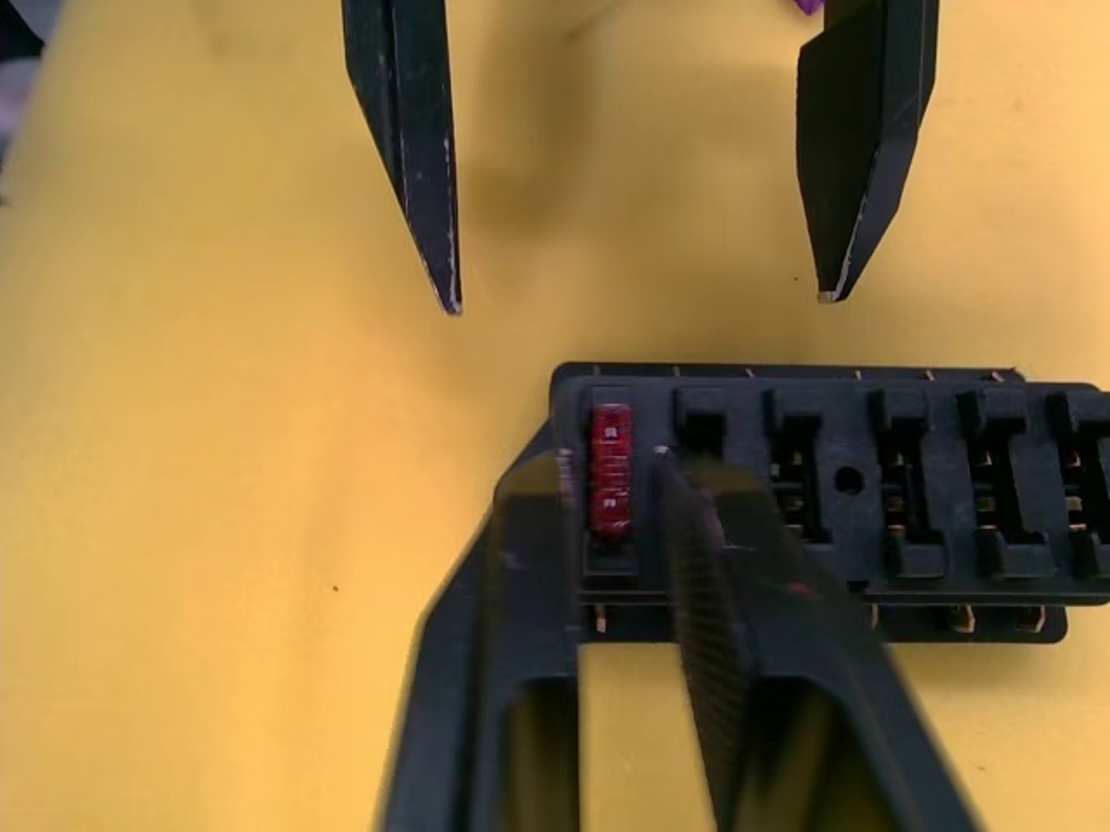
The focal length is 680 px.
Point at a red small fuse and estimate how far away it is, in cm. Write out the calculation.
Position in the image: (611, 432)
Endpoints: (609, 539), (612, 404)
Span in the image = sqrt((612 - 609)**2 + (539 - 404)**2) = 135 px
Physical span ~ 2.1 cm
Depth = focal length * physical span / span in the image = 680 * 2.1 / 135 = 10.6 cm
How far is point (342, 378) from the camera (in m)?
0.14
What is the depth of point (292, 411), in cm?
13.8
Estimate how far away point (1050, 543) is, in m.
0.11
